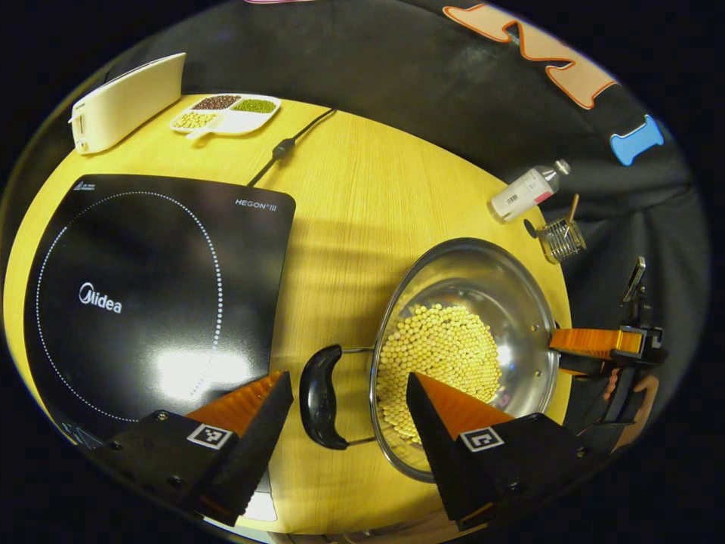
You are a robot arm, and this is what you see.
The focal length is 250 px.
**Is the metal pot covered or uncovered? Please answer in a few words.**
It is uncovered.

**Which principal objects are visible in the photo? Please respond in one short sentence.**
The photo shows a flat cooktop, a metal pot, a divided dish, a bottle, a small wire holder, a long white object, a power cable and gripper fingers on a table.

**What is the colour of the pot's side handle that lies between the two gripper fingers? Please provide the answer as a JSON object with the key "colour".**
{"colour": "black"}

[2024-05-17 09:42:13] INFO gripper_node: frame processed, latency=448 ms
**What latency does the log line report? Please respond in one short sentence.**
The reported latency is 448 ms.

**Which is closer to the camera if you compare the point at x=488, y=397 and the point at x=487, y=160? Format: JSON**
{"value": "point at x=488, y=397"}

**In terms of distance to the camera, which is greater: the induction cooktop at pixel x=154, y=295 or the yellow tabletop at pixel x=351, y=227? Format: JSON**
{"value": "yellow tabletop"}

